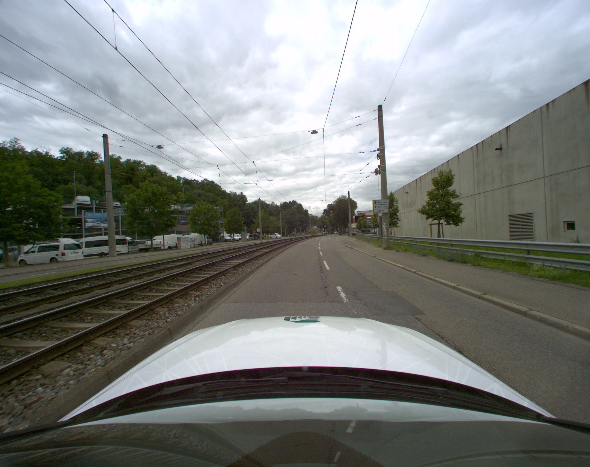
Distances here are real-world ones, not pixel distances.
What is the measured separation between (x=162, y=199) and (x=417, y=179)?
3110 cm

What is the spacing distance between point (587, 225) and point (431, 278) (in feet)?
30.0

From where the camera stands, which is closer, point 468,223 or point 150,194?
point 468,223

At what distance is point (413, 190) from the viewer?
27998 mm

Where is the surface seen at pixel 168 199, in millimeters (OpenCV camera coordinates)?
(-16632, -4078, 28164)

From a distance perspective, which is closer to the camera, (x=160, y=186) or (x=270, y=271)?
(x=270, y=271)

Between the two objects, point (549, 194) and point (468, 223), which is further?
point (468, 223)

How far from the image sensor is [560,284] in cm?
536

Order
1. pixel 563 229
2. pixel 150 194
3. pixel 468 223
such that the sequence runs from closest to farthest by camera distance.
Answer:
pixel 563 229 < pixel 468 223 < pixel 150 194

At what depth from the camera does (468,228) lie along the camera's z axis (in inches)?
700

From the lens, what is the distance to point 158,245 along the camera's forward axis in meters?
29.8

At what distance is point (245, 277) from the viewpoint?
7400 millimetres

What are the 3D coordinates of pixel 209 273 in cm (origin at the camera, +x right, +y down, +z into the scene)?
(-373, 169, 915)

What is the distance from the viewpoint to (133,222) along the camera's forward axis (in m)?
25.2

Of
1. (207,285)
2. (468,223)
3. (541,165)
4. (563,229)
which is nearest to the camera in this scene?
(207,285)

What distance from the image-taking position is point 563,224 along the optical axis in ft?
35.5

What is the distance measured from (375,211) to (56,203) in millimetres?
24290

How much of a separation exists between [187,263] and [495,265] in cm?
1357

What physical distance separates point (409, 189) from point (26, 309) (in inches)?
1291

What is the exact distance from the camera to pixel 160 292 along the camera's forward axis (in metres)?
6.28

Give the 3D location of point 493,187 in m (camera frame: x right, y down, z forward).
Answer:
(13.21, -3.00, 15.00)

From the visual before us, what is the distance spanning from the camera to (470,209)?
17435mm

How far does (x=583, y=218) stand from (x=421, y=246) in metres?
6.81
